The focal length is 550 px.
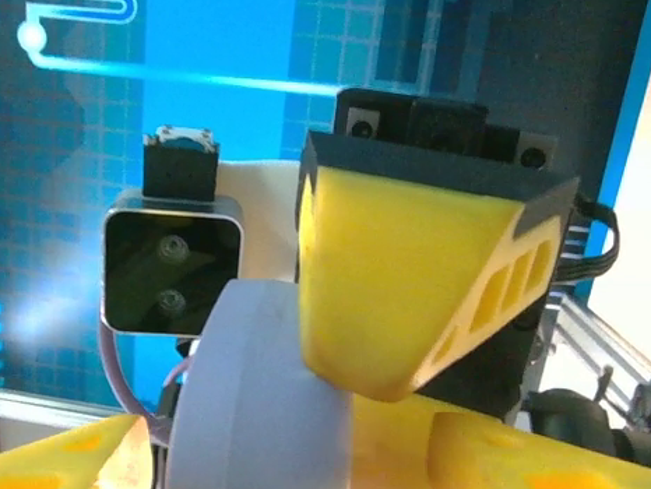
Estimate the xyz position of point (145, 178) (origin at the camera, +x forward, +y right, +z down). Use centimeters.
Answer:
(16.2, -5.5, -2.0)

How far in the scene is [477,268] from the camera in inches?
3.14

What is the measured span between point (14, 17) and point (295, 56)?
15.06 inches

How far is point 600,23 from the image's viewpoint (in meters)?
0.675

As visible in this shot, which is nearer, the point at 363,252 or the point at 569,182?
the point at 363,252

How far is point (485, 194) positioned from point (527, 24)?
2.246 ft

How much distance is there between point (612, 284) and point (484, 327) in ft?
2.036

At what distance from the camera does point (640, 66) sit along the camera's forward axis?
65.9 centimetres

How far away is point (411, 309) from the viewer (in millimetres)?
81

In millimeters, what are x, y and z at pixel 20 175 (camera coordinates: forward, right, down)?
(751, -440, -100)

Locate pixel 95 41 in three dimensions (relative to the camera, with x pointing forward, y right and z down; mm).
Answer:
(697, -304, -270)

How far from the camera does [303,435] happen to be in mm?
80

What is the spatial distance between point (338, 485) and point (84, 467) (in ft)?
0.117

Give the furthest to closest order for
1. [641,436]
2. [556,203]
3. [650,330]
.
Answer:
[650,330] → [641,436] → [556,203]

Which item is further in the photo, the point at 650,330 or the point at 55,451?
the point at 650,330

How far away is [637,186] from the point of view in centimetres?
61.8

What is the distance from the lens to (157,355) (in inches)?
31.45

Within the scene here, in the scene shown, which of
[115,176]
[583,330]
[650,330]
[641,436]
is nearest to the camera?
[641,436]

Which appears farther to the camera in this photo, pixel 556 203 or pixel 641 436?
pixel 641 436

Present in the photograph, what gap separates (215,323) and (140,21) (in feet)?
2.315

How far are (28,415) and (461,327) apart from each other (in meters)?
0.938

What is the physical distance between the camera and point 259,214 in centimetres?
17.4

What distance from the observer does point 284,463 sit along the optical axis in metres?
0.078
